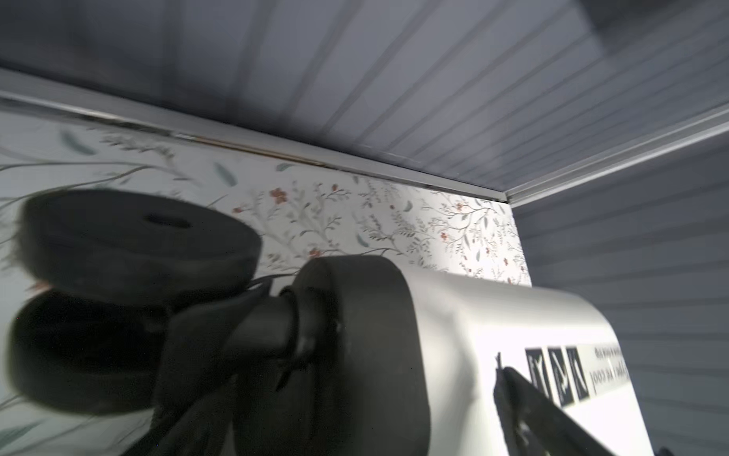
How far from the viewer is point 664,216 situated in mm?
521

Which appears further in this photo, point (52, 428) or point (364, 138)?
point (364, 138)

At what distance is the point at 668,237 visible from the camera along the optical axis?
1.692ft

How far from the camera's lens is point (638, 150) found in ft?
1.78

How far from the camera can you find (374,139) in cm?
40.0

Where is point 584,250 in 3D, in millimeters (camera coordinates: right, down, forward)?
(514, 50, 619)

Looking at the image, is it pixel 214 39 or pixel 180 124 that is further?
pixel 180 124

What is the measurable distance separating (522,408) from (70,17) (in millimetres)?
343

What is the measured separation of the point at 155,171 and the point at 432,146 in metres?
0.37

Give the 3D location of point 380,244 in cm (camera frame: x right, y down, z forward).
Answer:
(2.4, 2.3, 38.4)

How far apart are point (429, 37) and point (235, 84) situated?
195 mm

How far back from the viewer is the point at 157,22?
20.5 cm

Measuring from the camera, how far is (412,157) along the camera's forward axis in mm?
471

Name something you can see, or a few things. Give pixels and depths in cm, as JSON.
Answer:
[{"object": "stickers", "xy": [556, 376], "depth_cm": 12.3}]

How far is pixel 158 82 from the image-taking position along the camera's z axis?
0.833ft

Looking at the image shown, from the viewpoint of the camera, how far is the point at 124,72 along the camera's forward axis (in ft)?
0.79

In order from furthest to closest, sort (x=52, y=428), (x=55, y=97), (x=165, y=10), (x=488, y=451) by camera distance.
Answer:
(x=55, y=97)
(x=165, y=10)
(x=52, y=428)
(x=488, y=451)

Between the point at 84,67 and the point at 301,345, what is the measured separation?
0.31 m
